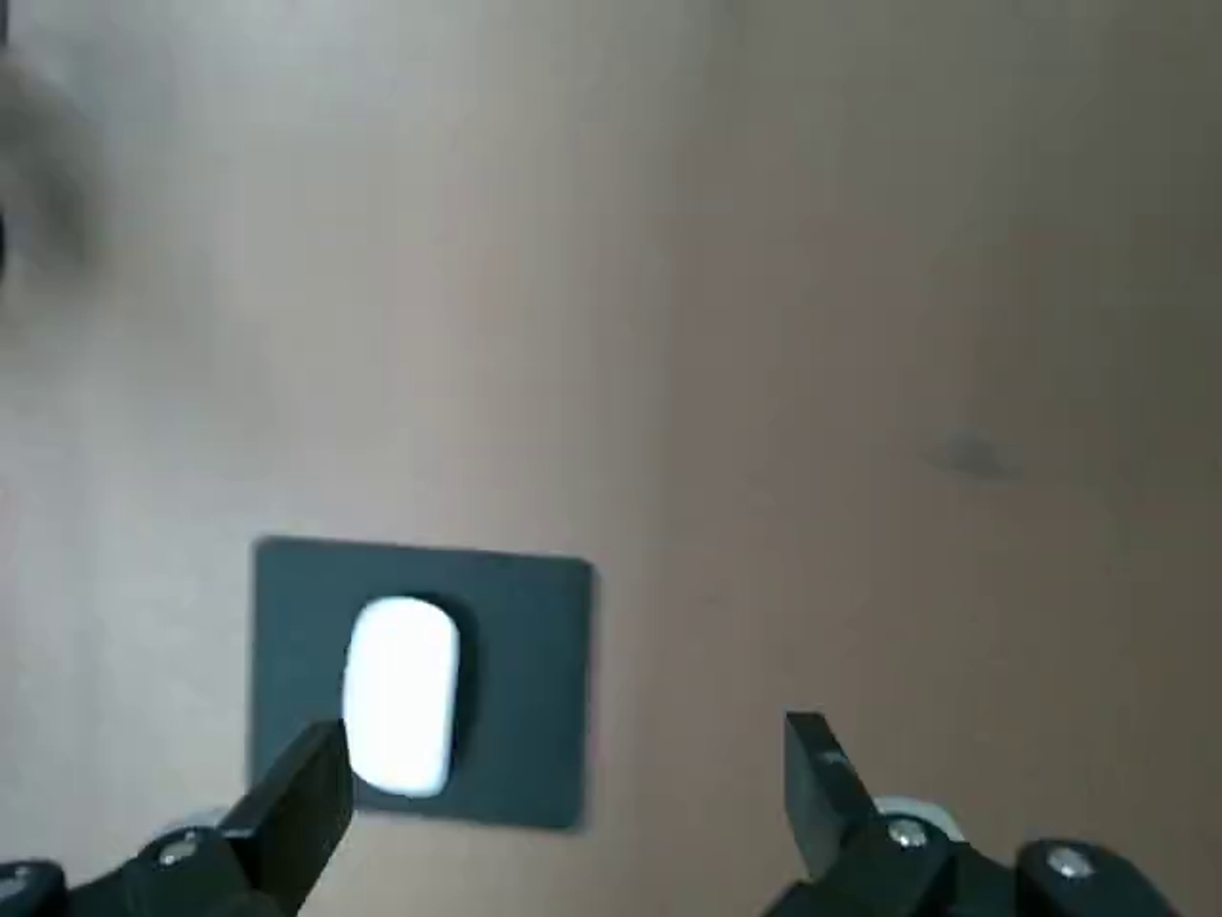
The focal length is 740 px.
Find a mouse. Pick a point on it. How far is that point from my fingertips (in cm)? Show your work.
Where the fingertips would meet: pixel (572, 721), depth ≈ 15.6 cm
Mouse: pixel (405, 692), depth ≈ 42.0 cm
Ahead = object depth − fingertip depth = 42.0 − 15.6 = 26.4 cm
Right of the fingertips ≈ -11.0 cm
Down from the fingertips ≈ 7.7 cm
Straight-line distance = √(ahead² + right² + down²) = √(26.4² + (-11.0)² + 7.7²) = 29.6 cm
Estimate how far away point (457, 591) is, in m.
0.433
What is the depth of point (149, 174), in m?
0.438
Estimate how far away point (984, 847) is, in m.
0.415
